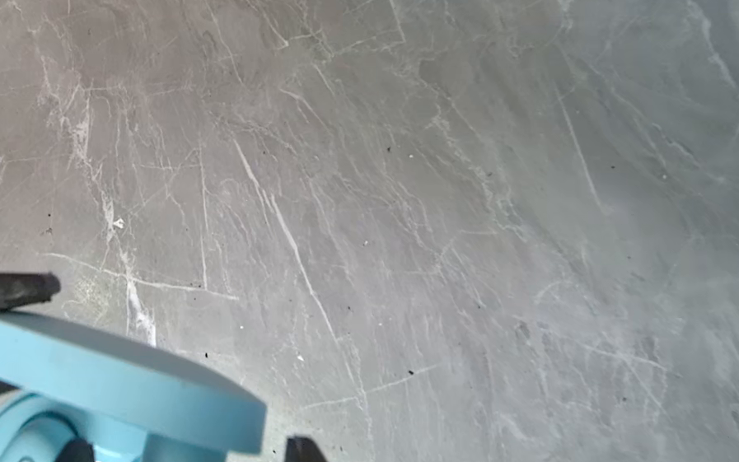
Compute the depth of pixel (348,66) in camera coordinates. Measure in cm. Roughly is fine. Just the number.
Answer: 34
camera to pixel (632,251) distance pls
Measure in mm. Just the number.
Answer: 326
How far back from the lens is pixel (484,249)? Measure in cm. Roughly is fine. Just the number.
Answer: 33
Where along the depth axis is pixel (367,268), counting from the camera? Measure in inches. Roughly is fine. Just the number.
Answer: 13
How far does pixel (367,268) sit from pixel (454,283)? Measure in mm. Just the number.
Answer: 44
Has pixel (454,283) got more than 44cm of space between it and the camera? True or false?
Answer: false
